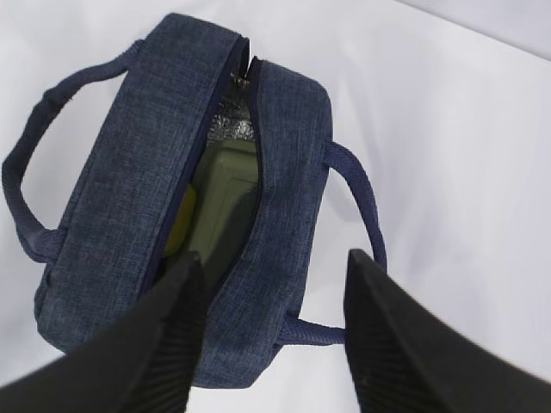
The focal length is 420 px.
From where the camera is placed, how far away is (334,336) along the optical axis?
273 millimetres

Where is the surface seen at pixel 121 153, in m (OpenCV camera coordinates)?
(-0.088, -0.021, 0.239)

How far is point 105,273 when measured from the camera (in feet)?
0.779

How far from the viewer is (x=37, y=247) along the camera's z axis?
23.3 cm

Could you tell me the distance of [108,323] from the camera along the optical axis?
233 millimetres

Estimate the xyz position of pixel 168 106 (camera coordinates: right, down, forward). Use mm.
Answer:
(-63, -49, 243)

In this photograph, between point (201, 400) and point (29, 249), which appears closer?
point (29, 249)

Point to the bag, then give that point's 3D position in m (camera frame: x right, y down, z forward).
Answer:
(125, 155), at (-0.086, -0.020, 0.239)

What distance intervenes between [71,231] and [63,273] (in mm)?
23

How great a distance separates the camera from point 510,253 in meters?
0.442

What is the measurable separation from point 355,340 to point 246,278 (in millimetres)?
148

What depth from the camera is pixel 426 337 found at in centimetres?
7.6

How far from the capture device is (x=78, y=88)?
0.286 m

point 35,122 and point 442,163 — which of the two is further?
point 442,163

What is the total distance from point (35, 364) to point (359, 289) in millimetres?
414

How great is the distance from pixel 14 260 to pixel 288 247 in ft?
1.005

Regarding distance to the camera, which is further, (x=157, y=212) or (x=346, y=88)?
(x=346, y=88)

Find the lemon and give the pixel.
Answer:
(178, 225)

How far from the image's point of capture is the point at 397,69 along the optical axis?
1.533 ft
